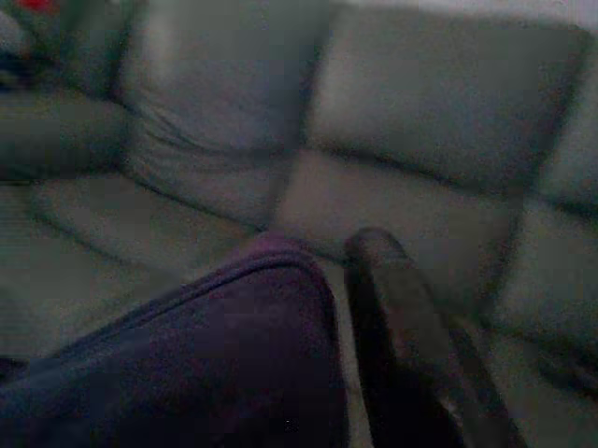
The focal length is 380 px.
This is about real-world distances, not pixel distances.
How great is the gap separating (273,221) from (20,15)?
2.977ft

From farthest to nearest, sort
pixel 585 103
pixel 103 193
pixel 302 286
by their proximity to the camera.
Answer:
pixel 103 193, pixel 585 103, pixel 302 286

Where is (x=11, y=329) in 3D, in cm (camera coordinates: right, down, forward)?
(-38.8, 15.0, 50.8)

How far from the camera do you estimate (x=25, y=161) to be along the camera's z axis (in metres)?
0.847

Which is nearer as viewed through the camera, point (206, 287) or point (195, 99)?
point (206, 287)

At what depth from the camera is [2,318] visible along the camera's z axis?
1.707 ft

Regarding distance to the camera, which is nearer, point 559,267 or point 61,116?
point 559,267

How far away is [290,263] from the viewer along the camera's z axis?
0.278ft

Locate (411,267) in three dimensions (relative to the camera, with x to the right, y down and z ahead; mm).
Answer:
(22, 9, 74)

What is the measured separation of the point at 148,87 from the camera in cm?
91.3

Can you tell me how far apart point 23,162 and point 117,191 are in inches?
8.22

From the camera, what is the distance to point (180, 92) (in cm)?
87.4

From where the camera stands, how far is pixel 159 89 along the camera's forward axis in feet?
2.936

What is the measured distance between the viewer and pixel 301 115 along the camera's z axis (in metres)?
0.844

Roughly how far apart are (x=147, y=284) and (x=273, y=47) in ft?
1.842

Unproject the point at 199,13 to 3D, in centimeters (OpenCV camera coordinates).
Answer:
(-22.6, -47.0, 85.5)

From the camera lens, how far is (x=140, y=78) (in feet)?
3.084

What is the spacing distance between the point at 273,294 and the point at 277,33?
858 mm

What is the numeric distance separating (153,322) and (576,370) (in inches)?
26.80

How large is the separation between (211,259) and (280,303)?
2.180 feet

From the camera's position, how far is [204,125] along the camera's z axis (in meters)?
0.867

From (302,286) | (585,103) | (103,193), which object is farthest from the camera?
(103,193)
